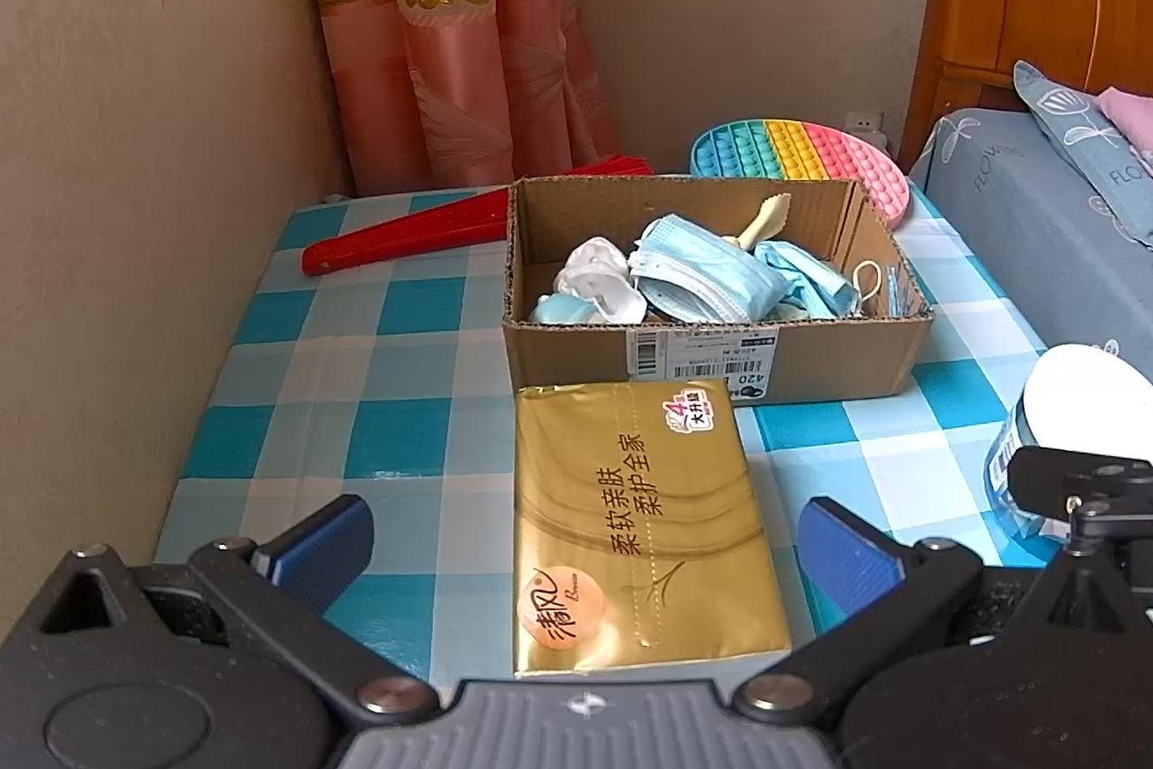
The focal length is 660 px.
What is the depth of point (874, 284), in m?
0.374
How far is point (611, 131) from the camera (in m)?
1.192
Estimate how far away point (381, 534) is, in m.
0.305
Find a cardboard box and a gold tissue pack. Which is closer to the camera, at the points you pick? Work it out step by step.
Cardboard box: pixel (801, 361), depth ≈ 33.2 cm
Gold tissue pack: pixel (644, 560), depth ≈ 22.6 cm
Comparison: 22.6 < 33.2
Closer to the camera: gold tissue pack
